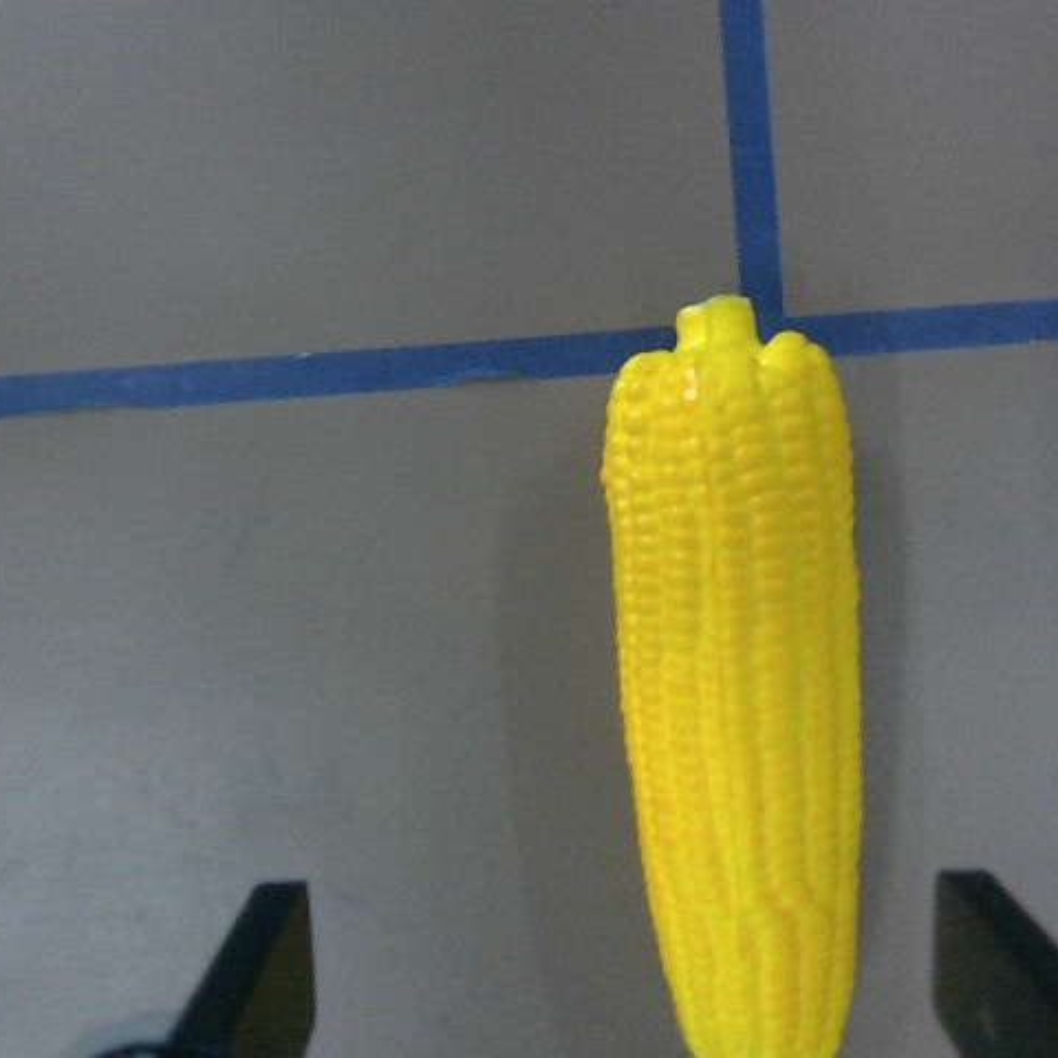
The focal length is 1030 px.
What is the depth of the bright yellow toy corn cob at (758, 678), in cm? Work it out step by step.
True size ≈ 4.7 cm
Edges: (622, 685), (857, 673)
Size in the image = sqrt((857 - 622)^2 + (685 - 673)^2) = 235 px
Depth = focal length * true size / size in the image = 1030 * 4.7 / 235 = 20.6 cm
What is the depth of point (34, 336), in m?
0.236
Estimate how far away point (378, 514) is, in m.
0.239
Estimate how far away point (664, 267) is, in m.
0.236
